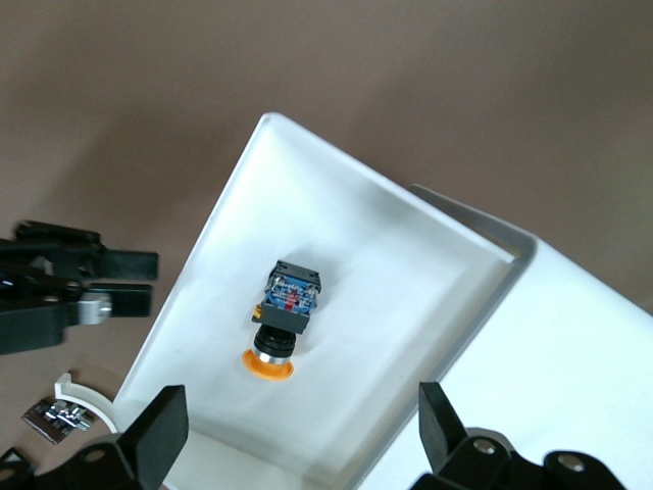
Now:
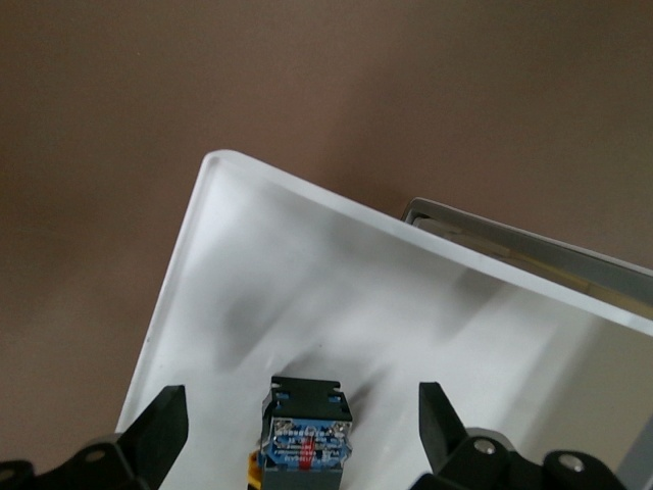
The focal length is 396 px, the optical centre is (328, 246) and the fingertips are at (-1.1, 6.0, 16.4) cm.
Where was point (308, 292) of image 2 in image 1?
[311, 214]
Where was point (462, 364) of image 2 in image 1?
[399, 278]
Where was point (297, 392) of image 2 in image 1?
[291, 267]
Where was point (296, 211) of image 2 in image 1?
[319, 164]
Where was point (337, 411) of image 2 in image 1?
[312, 280]
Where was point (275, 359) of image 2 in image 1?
[282, 249]
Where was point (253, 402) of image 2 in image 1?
[264, 274]
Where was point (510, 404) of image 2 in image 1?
[431, 313]
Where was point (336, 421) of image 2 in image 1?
[310, 283]
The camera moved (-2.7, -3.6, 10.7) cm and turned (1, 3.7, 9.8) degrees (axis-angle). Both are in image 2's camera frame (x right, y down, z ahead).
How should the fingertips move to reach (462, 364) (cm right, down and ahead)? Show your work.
Same point in image 1: (399, 278)
Lens distortion: small
Corrected for the turn = (399, 278) rotated by (-1, -3.7, -9.8) degrees = (378, 274)
Parallax in y = 274 - 364 = -90 px
Pixels from centre = 274 - 246 = 28 px
Depth = (focal length * move down - pixels from centre * move ahead) / parallax = (396 * (-3.6) - 28 * 10.7) / (-90) = (-1425.6 - 299.6) / (-90) = -1725.2 / (-90) = 19.2 cm
Right of the camera = (x - centre x) * depth / focal length = (462 - 328) * 19.2 / 396 = 6.5 cm
Down from the camera = (y - centre y) * depth / focal length = (364 - 246) * 19.2 / 396 = 5.7 cm
Offset = (right, down, depth) - fingertips = (6.5, 5.7, 19.2) - (-1.1, 6.0, 16.4) = (7.6, -0.3, 2.8) cm
Would closing now pinch that exact spot? no
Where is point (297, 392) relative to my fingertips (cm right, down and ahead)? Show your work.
Same point in image 1: (291, 267)
Lens distortion: small
Corrected for the turn = (291, 267) rotated by (-1, -3.7, -9.8) degrees = (270, 282)
Parallax in y = 282 - 392 = -110 px
Pixels from centre = 282 - 246 = 36 px
Depth = (focal length * move down - pixels from centre * move ahead) / parallax = (396 * (-3.6) - 36 * 10.7) / (-110) = (-1425.6 - 385.2) / (-110) = -1810.8 / (-110) = 16.5 cm
Right of the camera = (x - centre x) * depth / focal length = (297 - 328) * 16.5 / 396 = -1.3 cm
Down from the camera = (y - centre y) * depth / focal length = (392 - 246) * 16.5 / 396 = 6.1 cm
Offset = (right, down, depth) - fingertips = (-1.3, 6.1, 16.5) - (-1.1, 6.0, 16.4) = (-0.2, 0.1, 0.1) cm
Would closing now pinch that exact spot? yes
